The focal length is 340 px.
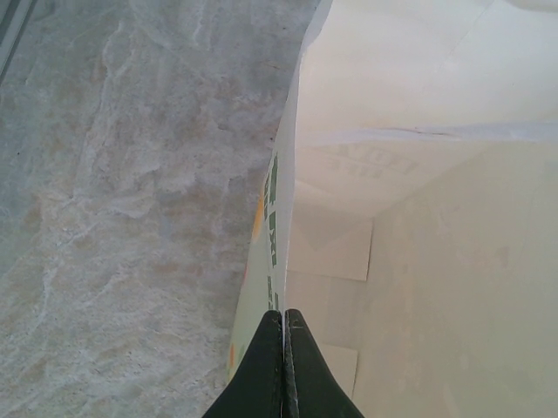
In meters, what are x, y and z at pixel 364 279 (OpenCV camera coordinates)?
(0.083, 0.065, 0.325)

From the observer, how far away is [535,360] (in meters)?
0.15

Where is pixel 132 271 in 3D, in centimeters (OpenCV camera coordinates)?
(-13.2, 5.5, 30.7)

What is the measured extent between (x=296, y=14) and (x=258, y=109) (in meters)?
0.15

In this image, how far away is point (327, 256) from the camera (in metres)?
0.33

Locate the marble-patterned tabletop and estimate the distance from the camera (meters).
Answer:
(131, 175), 0.329 meters

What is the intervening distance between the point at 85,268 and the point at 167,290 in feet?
0.24

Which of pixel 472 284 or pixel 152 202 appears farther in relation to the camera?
pixel 152 202

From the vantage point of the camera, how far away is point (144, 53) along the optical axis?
366mm

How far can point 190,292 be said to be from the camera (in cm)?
31.4

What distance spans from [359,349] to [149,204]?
239 mm

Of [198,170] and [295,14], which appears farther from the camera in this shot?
[295,14]

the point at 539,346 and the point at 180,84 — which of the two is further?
the point at 180,84

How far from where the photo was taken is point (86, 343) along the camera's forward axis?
0.933 feet

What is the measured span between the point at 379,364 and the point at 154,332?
0.19 metres

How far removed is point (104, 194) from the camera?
31.9 cm

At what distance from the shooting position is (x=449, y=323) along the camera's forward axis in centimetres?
20.3

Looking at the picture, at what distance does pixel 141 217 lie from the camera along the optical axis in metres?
0.32
